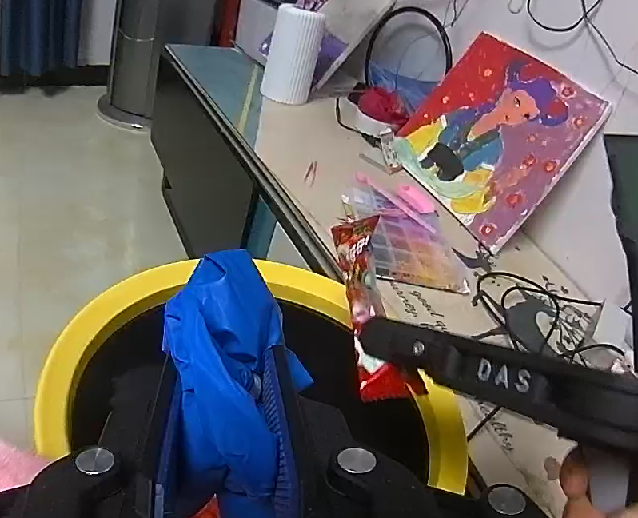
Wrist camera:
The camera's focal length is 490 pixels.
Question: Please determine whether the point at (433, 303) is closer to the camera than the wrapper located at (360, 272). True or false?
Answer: false

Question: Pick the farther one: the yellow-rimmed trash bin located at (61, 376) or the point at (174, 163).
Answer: point at (174, 163)

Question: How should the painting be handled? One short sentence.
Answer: Hold it by its edges so the painted surface isn't scratched or smudged.

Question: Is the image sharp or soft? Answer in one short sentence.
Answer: The image is a little soft and grainy, but the main objects are clear.

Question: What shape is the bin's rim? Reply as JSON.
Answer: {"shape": "round"}

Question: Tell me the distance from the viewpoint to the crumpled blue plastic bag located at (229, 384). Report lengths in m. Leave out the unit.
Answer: 0.100

